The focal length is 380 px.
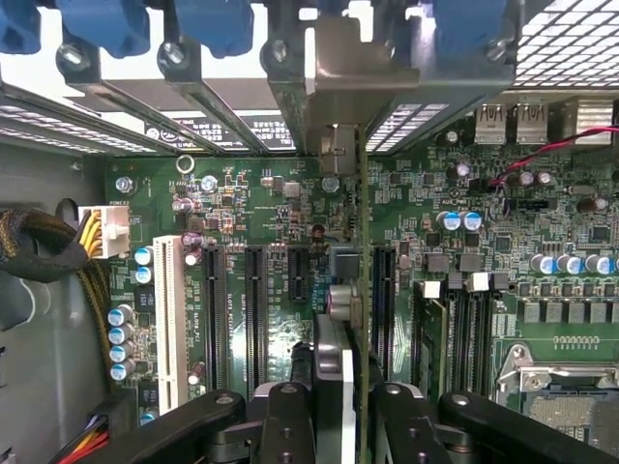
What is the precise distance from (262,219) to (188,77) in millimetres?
111

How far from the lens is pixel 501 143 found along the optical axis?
16.3 cm

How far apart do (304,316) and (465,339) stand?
7.9cm

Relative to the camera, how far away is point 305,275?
0.181 m

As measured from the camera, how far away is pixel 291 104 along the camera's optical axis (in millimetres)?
93

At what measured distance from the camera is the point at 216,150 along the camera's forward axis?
16.9 centimetres

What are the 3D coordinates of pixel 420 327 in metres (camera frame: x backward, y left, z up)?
(-0.182, -0.053, -0.043)

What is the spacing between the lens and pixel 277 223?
0.602ft

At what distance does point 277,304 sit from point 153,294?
0.060m

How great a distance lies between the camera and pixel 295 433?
0.081 metres

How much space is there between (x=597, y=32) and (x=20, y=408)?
22.2 centimetres

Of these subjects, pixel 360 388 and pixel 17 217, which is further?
pixel 17 217

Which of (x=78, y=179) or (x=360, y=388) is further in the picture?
(x=78, y=179)

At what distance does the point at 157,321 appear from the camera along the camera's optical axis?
0.175 meters

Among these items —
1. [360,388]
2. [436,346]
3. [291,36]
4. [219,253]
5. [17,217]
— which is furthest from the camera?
[219,253]

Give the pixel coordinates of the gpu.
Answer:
(350, 320)

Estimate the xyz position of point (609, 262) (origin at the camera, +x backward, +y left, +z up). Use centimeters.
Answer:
(-17.6, -14.0, -1.2)

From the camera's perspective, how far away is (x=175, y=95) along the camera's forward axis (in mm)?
87
